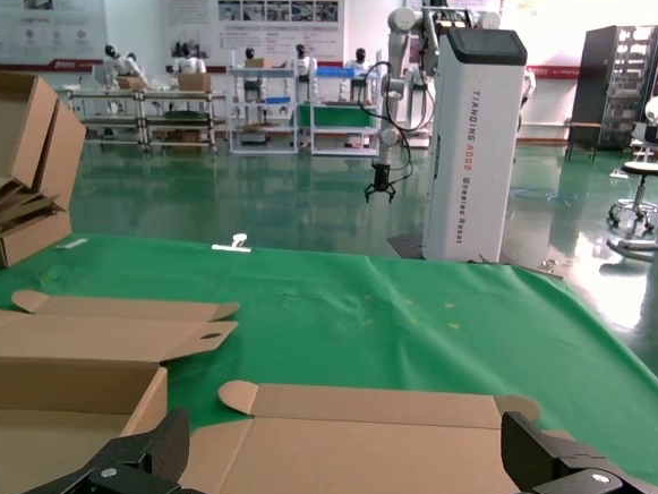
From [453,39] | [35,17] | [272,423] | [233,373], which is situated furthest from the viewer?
[35,17]

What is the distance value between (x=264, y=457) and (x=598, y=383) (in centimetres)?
36.5

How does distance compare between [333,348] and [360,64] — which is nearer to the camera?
[333,348]

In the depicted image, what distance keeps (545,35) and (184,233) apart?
183.44 inches

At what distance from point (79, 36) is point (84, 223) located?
11.701ft

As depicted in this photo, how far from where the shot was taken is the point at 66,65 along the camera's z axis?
5.32 meters

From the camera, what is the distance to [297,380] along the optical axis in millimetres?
468

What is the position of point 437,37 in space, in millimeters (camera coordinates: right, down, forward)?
(399, -767, 1605)

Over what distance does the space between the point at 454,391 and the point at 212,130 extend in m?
5.22

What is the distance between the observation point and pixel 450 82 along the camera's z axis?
1419mm

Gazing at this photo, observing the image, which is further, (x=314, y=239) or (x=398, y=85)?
(x=314, y=239)

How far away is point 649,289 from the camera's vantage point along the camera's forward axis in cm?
214.6

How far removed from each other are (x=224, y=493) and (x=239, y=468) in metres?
0.03

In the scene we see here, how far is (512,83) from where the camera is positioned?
137.0 cm

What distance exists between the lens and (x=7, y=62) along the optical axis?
5.34 metres

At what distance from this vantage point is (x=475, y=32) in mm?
1422

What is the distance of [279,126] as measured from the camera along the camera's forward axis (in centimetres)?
517.2

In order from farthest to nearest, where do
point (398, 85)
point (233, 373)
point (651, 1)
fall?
1. point (651, 1)
2. point (398, 85)
3. point (233, 373)

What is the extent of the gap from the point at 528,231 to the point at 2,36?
20.396 feet

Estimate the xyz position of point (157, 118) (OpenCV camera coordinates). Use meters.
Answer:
(-2.037, -1.533, 5.251)

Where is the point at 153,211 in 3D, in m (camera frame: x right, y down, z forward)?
(-1.258, -0.256, 3.176)

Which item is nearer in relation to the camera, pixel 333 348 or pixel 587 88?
pixel 333 348

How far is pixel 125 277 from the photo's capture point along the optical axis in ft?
2.28
